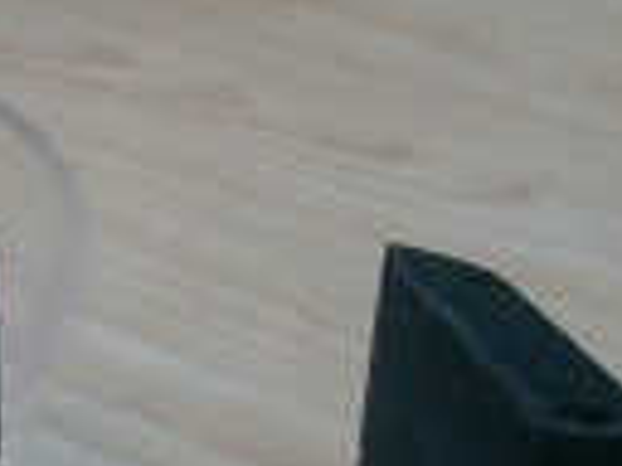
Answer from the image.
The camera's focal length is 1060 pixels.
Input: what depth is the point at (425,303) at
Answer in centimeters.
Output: 9.5 cm.
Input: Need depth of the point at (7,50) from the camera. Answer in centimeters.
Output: 30.2 cm.
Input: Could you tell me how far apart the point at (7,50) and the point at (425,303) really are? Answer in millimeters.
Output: 237 mm.
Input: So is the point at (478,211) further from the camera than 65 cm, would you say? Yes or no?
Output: No.
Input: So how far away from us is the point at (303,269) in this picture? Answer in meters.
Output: 0.262 m.
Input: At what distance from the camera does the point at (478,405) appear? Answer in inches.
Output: 3.3 in.
